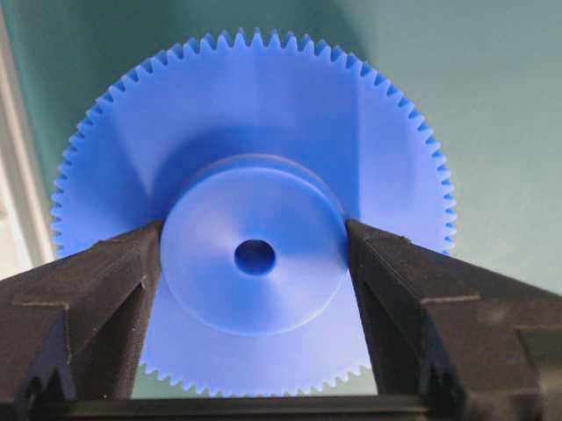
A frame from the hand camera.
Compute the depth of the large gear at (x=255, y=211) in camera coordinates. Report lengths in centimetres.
15.7 cm
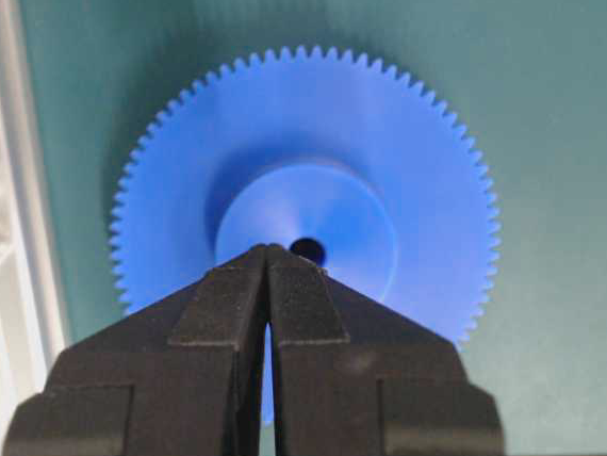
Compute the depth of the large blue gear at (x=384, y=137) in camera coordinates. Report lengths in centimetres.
22.1 cm
